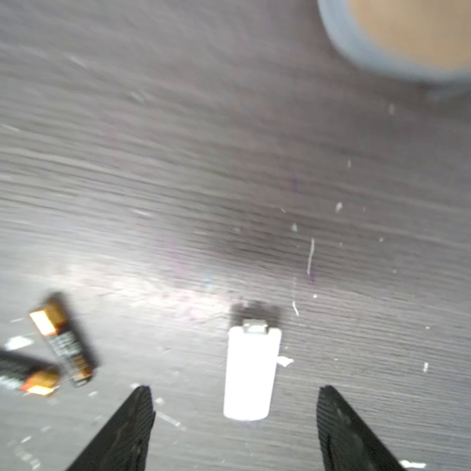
Would a 10 millimetres advance of the TCP along its approach vector fall short of the batteries seen at x=64, y=342?

Yes

tool tip to the cover seen at x=252, y=369, distance please
Give it in millimeters.

47 millimetres

Is it a move to the right to line the TCP up with the batteries seen at x=64, y=342?

No

